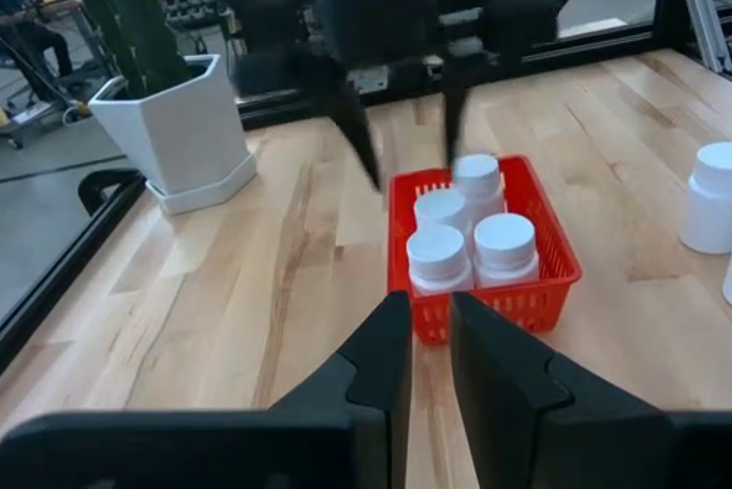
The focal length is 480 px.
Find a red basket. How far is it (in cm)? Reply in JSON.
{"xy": [531, 303], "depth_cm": 28.4}
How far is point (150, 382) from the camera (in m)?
0.34
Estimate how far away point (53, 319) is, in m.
0.43
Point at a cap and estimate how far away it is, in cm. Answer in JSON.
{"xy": [726, 171], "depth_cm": 29.9}
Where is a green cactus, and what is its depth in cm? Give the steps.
Pixel: (123, 9)
Endpoints: (101, 32), (158, 4)
Apparent size = sqrt((158 - 101)^2 + (32 - 4)^2) = 64 px
Actual size ≈ 6.1 cm
Distance = focal length * actual size / apparent size = 480 * 6.1 / 64 = 45.8 cm
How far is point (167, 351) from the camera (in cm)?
36.8
